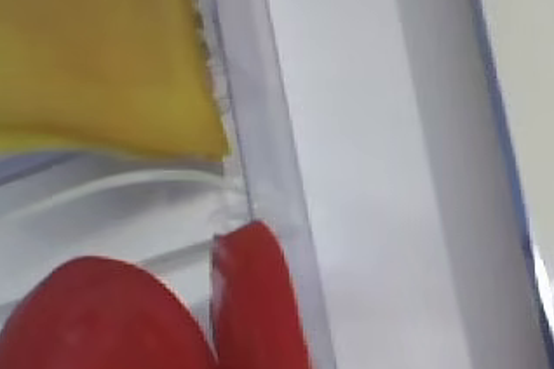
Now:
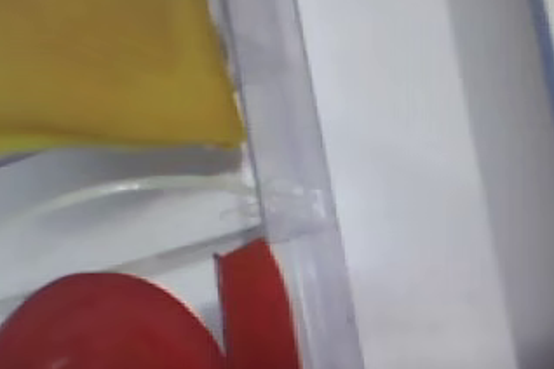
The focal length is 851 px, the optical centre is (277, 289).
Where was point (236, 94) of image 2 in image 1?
[223, 117]
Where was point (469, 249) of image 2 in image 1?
[430, 246]
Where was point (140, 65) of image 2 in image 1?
[142, 82]
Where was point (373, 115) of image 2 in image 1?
[344, 132]
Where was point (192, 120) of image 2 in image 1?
[186, 133]
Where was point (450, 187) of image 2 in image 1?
[412, 192]
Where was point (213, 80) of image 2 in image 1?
[203, 101]
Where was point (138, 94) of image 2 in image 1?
[140, 107]
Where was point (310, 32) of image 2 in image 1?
[288, 61]
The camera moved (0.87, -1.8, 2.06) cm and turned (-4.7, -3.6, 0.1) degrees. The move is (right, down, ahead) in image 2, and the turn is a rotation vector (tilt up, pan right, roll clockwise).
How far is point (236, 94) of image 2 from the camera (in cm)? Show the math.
In image 1: (223, 117)
Lens distortion: small
Without the rotation = (223, 117) rotated by (4.7, 3.6, -0.1) degrees = (276, 43)
Parallax in y = 43 - 94 = -51 px
Pixels from centre = 43 - 289 = -246 px
Depth = (focal length · move down - pixels from centre · move ahead) / parallax = (851 · (-1.8) - (-246) · 2.06) / (-51) = (-1531.8 - (-506.76)) / (-51) = -1025.04 / (-51) = 20.1 cm
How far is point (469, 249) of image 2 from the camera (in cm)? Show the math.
In image 1: (430, 246)
Lens distortion: small
Without the rotation = (430, 246) rotated by (4.7, 3.6, -0.1) degrees = (487, 174)
Parallax in y = 174 - 249 = -75 px
Pixels from centre = 174 - 289 = -115 px
Depth = (focal length · move down - pixels from centre · move ahead) / parallax = (851 · (-1.8) - (-115) · 2.06) / (-75) = (-1531.8 - (-236.9)) / (-75) = -1294.9 / (-75) = 17.3 cm
